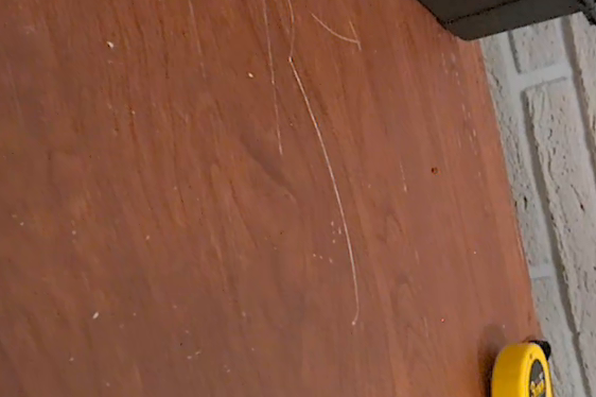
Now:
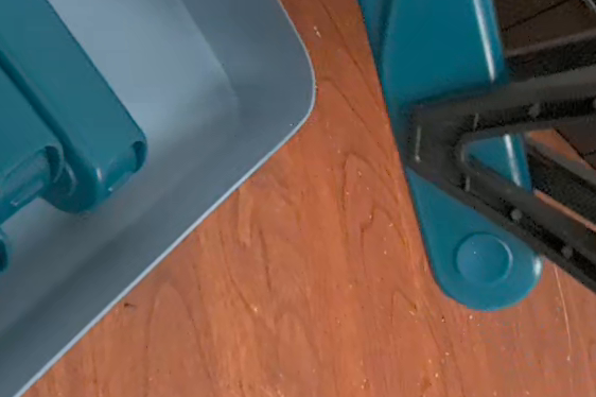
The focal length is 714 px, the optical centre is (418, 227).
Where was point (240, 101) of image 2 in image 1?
out of view
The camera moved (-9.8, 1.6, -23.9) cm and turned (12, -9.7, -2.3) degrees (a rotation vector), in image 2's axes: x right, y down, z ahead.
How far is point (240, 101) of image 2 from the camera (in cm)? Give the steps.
In image 1: out of view, so can't triangulate
Estimated depth ≈ 32.7 cm
